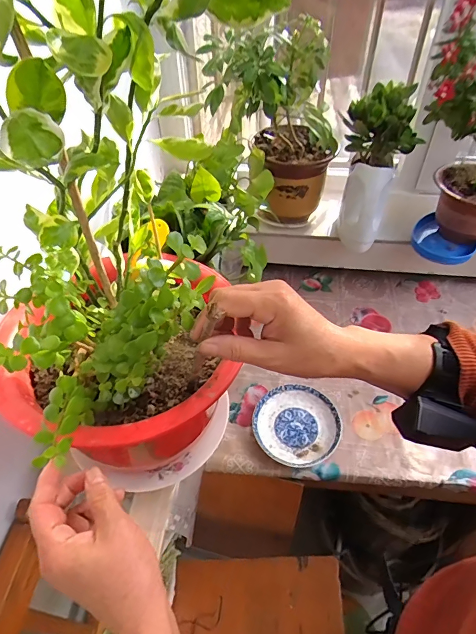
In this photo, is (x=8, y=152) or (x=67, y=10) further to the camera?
(x=67, y=10)

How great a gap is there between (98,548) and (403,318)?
795mm

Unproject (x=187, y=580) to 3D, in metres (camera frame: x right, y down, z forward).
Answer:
(-0.101, 0.530, 0.785)

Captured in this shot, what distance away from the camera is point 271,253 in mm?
957

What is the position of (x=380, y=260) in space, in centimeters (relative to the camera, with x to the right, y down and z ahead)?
(33.9, -13.4, 92.7)

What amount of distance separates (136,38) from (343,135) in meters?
0.573

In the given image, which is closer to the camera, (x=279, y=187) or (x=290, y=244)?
(x=279, y=187)

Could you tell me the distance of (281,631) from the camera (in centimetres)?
73.0

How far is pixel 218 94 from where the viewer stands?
666 millimetres

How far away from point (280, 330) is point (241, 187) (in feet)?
2.050

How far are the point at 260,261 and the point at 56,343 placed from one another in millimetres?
437

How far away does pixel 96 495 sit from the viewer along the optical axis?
11.99 inches

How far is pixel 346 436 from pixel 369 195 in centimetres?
47.1

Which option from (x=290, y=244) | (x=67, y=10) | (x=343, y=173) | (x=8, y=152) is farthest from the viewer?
(x=343, y=173)

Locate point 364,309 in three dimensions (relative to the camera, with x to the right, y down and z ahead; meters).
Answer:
(0.296, -0.018, 0.919)

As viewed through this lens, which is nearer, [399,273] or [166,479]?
[166,479]

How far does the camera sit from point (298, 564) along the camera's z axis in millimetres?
801

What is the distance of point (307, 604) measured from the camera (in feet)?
2.477

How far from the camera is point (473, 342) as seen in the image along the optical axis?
33.5 centimetres

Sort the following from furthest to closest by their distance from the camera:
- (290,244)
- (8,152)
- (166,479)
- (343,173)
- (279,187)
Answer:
(343,173) → (290,244) → (279,187) → (166,479) → (8,152)

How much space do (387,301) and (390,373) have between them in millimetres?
668

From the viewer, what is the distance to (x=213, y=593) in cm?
77.5

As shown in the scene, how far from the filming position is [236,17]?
24.4 centimetres
